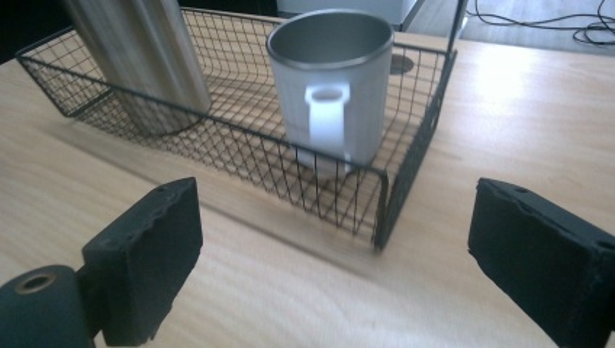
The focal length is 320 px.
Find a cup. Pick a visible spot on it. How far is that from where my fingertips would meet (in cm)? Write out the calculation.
Where the fingertips would meet: pixel (331, 192), depth ≈ 11.2 cm
Cup: pixel (329, 47), depth ≈ 26.1 cm
Forward = object depth - fingertip depth = 26.1 - 11.2 = 14.9 cm
Right of the fingertips ≈ 1.0 cm
Down from the fingertips ≈ -11.1 cm
Distance = √(forward² + right² + down²) = √(14.9² + 1.0² + (-11.1)²) = 18.6 cm
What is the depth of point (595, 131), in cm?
27.2
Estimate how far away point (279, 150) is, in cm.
29.0
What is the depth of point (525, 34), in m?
1.611
